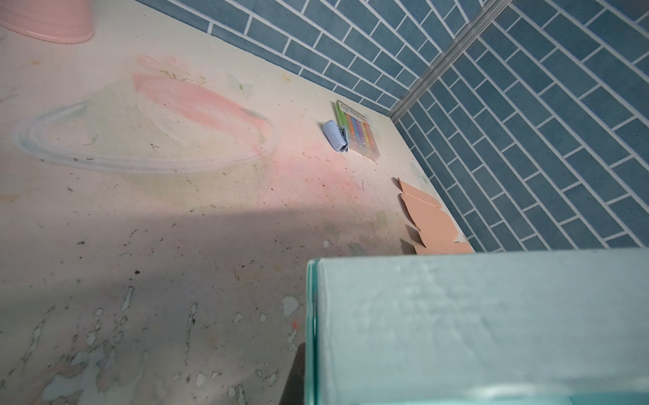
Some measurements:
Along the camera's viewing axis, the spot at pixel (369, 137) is 561 mm out.
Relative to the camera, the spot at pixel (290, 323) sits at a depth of 231 mm.
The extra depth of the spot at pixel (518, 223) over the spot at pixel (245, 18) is 181 mm.
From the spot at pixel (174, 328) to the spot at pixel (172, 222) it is 89 mm.
